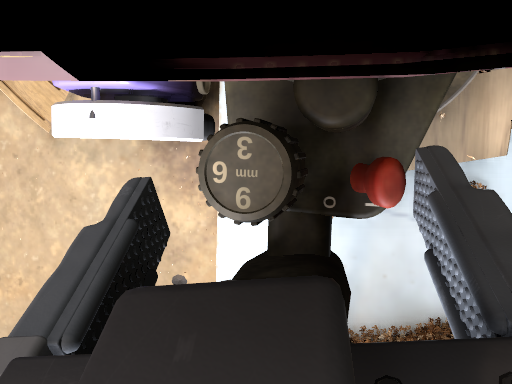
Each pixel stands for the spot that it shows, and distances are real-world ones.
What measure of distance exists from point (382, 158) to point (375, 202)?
0.016m

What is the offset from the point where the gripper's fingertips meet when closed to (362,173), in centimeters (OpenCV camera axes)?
(3.1, -0.8, 0.3)

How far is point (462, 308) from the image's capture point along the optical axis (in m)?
0.109

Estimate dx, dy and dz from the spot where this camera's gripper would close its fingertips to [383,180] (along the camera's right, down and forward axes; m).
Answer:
(0.034, -0.005, -0.015)

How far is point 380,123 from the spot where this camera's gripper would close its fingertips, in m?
0.050

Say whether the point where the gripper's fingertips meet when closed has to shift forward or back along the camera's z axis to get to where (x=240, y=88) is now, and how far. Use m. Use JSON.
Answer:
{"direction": "forward", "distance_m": 0.023}

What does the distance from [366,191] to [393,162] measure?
1.5 centimetres

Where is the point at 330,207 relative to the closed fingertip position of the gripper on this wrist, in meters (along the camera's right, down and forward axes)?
(0.021, 0.006, 0.018)

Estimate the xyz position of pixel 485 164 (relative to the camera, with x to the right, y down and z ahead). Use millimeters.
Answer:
(143, -17, 261)

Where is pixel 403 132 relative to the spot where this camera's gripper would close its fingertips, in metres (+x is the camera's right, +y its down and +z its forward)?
(0.049, -0.025, 0.009)

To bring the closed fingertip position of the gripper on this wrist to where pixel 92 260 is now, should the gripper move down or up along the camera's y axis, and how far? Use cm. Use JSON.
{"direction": "down", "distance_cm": 1.9}

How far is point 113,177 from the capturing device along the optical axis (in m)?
1.191

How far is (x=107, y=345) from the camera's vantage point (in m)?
0.051

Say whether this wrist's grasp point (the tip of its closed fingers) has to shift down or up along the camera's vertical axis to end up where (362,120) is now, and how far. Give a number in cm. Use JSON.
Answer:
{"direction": "up", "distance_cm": 2.7}

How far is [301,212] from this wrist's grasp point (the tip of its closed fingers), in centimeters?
2.6

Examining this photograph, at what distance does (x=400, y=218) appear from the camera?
10.86 inches

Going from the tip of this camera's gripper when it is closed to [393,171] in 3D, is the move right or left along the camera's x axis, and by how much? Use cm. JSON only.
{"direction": "right", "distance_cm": 3.7}

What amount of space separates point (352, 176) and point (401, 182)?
2.8 centimetres

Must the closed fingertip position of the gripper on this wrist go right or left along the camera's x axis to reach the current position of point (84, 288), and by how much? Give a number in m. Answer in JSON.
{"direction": "left", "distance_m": 0.055}

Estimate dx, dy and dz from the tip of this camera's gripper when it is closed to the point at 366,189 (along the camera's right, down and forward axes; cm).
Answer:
(3.0, -0.2, -0.7)
